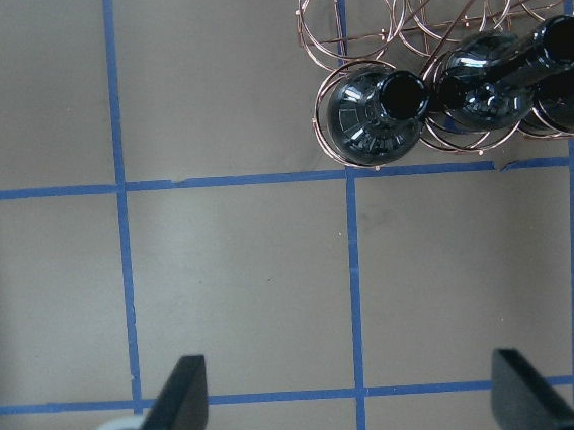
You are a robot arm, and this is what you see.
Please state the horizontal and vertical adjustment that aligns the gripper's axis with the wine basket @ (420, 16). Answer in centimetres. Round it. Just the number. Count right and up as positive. (10, 21)
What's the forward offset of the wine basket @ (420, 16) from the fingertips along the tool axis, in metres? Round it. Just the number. 0.35
